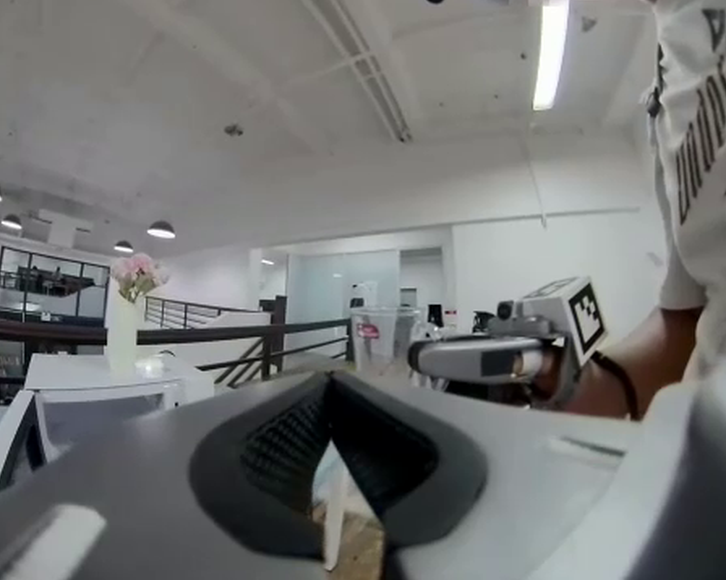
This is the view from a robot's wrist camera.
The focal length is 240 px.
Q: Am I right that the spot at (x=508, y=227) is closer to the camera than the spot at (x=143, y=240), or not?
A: Yes
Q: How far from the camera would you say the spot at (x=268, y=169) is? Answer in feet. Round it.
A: 12
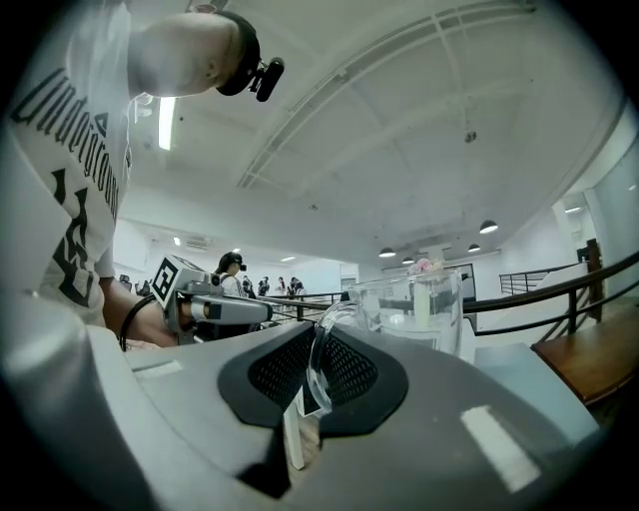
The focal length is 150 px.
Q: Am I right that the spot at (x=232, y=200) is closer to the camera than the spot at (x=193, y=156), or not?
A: No
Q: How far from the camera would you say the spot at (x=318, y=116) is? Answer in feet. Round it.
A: 6
